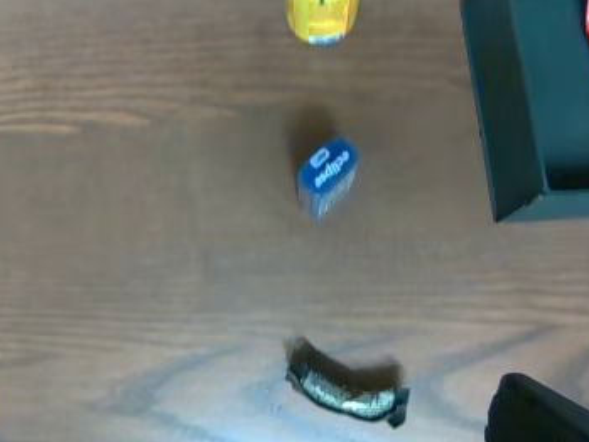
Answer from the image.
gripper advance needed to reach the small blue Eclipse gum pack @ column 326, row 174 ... 244 millimetres
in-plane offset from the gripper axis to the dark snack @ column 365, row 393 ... 87 millimetres right / 193 millimetres down
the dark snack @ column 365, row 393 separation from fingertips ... 288 millimetres
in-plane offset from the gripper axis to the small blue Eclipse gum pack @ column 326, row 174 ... 59 millimetres right / 59 millimetres down
